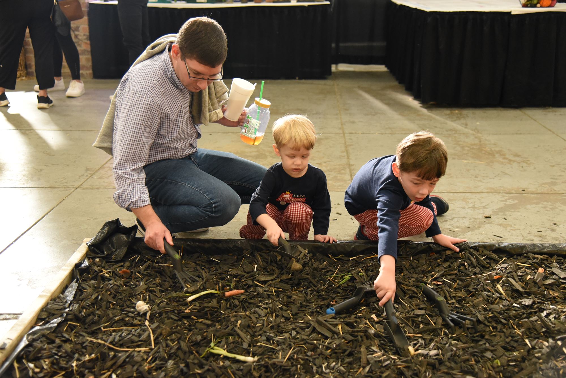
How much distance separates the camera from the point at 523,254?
229 cm

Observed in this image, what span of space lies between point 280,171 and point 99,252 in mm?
937

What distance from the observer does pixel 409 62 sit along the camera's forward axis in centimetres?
614

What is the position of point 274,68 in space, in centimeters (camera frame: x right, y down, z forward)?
(-12, -178, 712)

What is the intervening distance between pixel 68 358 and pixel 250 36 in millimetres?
5938

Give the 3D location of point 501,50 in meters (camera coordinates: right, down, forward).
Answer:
(2.38, -1.51, 5.25)

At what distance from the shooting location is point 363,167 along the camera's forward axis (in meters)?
2.53

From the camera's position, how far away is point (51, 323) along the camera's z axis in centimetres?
179

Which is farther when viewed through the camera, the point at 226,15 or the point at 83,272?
the point at 226,15

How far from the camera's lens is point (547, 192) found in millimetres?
3244

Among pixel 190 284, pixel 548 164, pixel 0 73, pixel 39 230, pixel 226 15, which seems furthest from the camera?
pixel 226 15

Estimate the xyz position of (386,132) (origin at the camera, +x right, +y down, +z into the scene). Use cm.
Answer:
(99, -54, 464)

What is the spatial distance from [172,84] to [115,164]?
453 millimetres

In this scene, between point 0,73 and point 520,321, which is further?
point 0,73

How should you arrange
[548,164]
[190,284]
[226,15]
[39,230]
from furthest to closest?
[226,15]
[548,164]
[39,230]
[190,284]

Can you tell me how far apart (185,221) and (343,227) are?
939 mm

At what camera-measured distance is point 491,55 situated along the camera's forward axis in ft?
17.4

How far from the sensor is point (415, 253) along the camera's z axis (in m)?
2.32

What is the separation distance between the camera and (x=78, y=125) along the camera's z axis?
188 inches

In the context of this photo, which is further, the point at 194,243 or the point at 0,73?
the point at 0,73

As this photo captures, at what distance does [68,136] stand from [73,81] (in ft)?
5.94

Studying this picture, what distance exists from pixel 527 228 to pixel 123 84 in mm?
2295

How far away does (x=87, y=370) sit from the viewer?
5.27 feet
